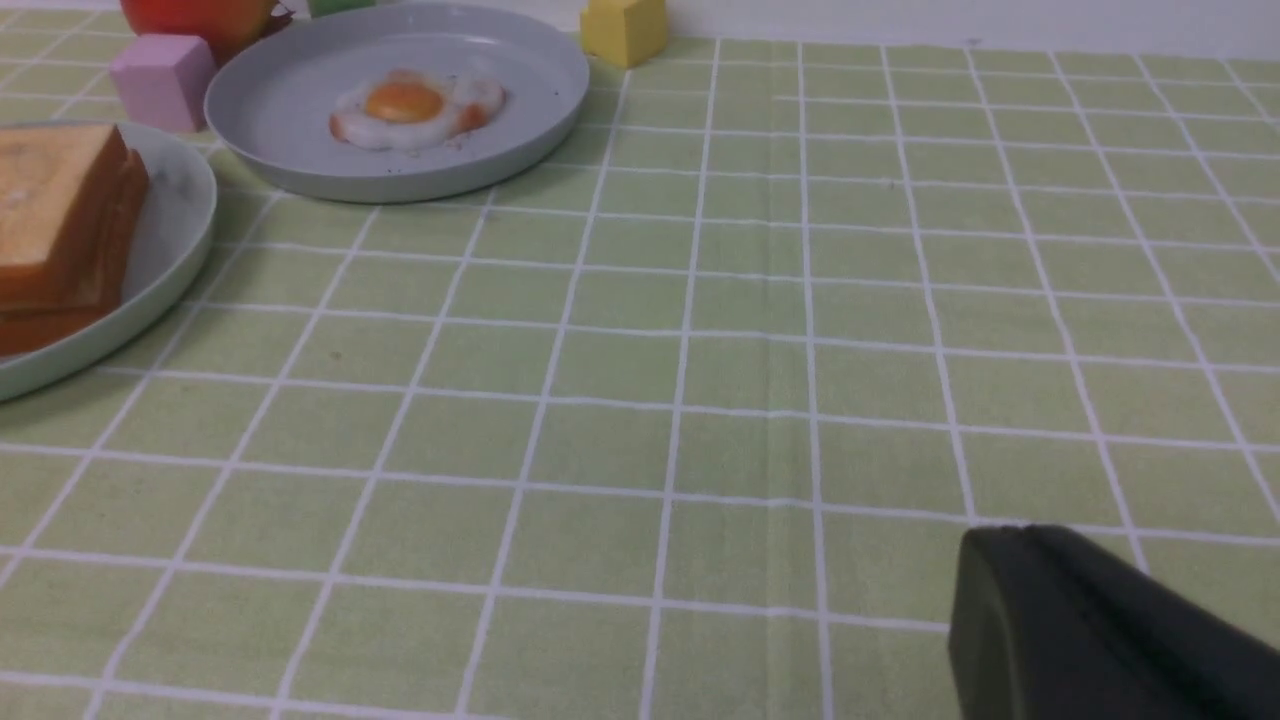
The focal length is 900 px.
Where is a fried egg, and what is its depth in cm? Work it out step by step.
Location: (411, 111)
Edge pixels: (336, 107), (494, 115)
Span in the image = √((494 − 336)² + (115 − 107)²) = 158 px
True span ≈ 8.1 cm
Depth = focal length × true span ÷ span in the image = 900 × 8.1 ÷ 158 = 46.1 cm
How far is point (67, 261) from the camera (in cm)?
32.2
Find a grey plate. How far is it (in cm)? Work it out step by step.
Location: (277, 86)
Edge pixels: (205, 103), (582, 103)
Span in the image = 582 − 205 = 377 px
True span ≈ 18.2 cm
Depth = focal length × true span ÷ span in the image = 900 × 18.2 ÷ 377 = 43.4 cm
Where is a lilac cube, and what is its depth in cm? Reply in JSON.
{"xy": [162, 68], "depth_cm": 43.7}
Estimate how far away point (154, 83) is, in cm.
44.2
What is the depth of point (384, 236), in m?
0.394
